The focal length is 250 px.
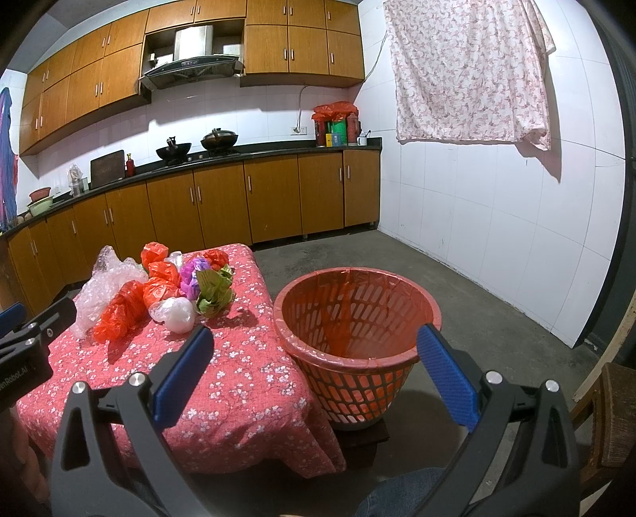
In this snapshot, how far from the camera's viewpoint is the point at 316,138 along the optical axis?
7.137ft

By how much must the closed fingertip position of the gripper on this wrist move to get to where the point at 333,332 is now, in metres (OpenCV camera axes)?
(0.037, 0.126, 0.405)

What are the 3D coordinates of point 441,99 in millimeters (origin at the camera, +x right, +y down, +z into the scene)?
(779, -1002, 1128)

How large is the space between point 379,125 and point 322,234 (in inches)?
43.42

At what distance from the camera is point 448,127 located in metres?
1.175

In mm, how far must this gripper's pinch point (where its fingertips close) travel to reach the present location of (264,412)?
163

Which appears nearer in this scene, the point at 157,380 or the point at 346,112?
the point at 157,380

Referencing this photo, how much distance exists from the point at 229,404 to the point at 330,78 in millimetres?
2388

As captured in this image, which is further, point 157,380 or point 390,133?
point 390,133

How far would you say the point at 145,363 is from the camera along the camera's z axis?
26.2 cm

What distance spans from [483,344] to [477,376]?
42.01 inches

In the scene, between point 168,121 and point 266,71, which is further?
point 168,121

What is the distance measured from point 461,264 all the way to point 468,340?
2.123ft

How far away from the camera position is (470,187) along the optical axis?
117.2 centimetres

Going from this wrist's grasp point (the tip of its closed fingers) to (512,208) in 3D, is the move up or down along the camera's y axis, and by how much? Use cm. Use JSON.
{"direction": "up", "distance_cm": 30.4}

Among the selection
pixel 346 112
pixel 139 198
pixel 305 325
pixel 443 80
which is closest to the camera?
pixel 305 325

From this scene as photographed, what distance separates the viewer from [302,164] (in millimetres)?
1744

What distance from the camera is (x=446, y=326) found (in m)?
0.987

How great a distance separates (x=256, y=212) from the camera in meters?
1.771

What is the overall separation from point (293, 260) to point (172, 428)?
5.039 feet

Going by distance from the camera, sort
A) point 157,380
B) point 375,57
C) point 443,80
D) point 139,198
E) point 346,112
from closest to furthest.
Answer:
point 157,380
point 443,80
point 139,198
point 375,57
point 346,112

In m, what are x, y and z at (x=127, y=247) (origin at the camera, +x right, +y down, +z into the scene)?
(-1.447, -0.098, 1.467)

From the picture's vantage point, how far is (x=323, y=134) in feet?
6.848

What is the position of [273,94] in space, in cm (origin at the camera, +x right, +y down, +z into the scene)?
(-40.5, -155.9, 189.7)

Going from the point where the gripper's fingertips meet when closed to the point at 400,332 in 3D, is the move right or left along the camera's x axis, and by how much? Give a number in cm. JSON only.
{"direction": "right", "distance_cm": 17.0}

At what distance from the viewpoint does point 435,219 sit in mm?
1516

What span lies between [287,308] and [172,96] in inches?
91.12
